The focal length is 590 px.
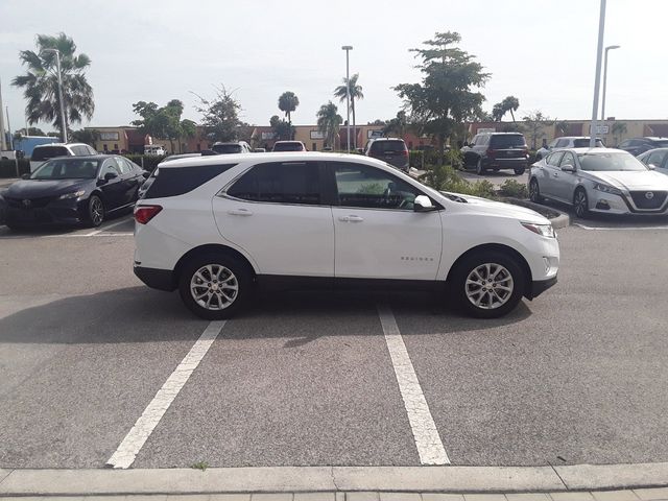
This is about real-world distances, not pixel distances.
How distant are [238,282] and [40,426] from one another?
8.00ft

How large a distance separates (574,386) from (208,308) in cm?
352

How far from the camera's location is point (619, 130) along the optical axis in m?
56.0

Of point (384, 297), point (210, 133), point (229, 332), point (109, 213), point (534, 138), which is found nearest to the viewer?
point (229, 332)

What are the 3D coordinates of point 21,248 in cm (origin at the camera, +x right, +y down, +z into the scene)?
(-563, -3, 1057)

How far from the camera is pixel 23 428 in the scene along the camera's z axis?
391 centimetres

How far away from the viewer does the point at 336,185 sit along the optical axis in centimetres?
605

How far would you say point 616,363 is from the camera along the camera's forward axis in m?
4.90

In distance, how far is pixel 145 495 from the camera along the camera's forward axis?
10.4ft

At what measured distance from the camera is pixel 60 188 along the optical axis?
12047 millimetres

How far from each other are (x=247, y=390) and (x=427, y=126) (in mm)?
16728

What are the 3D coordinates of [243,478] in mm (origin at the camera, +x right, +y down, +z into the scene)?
(-508, 1283, 3299)

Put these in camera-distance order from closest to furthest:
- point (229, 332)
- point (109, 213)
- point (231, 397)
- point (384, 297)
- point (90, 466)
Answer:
1. point (90, 466)
2. point (231, 397)
3. point (229, 332)
4. point (384, 297)
5. point (109, 213)

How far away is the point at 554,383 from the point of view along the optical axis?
177 inches

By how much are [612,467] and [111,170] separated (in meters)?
12.6

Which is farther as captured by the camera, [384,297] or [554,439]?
[384,297]

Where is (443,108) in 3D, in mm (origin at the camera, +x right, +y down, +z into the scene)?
(3643, -4759, 19594)

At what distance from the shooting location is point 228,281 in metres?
6.00

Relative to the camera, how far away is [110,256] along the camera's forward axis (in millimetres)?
9711

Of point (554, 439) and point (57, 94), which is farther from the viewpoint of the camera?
point (57, 94)

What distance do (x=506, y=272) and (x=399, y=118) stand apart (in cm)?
1722

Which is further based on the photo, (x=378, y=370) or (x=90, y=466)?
(x=378, y=370)

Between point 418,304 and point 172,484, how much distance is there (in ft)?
12.9
